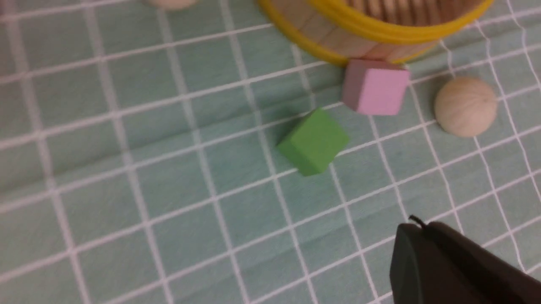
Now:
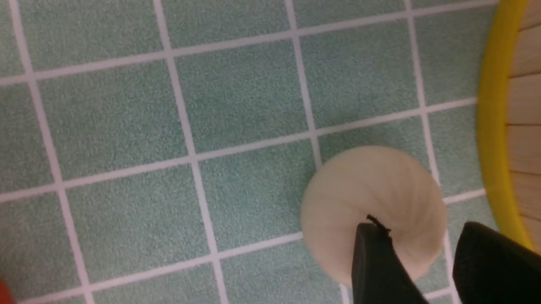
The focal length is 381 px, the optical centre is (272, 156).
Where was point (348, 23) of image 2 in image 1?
out of view
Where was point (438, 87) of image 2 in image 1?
out of view
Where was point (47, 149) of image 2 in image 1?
out of view
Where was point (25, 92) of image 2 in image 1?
out of view
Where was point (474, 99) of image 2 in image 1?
out of view
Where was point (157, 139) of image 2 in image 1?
out of view
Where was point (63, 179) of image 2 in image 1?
out of view
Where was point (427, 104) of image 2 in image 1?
out of view
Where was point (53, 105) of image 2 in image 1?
out of view
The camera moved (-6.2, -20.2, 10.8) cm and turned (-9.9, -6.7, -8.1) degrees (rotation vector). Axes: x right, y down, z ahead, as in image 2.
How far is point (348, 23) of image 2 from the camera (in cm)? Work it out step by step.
In image 1: out of view, so can't triangulate
Estimated depth ≈ 15.4 cm
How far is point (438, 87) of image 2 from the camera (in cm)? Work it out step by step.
In image 1: out of view, so can't triangulate
Estimated depth ≈ 16.2 cm
